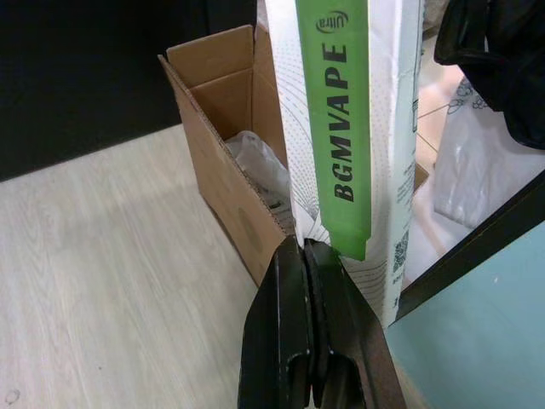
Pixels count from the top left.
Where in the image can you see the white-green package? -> (346, 129)
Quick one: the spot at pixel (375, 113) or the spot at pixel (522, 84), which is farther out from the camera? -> The spot at pixel (522, 84).
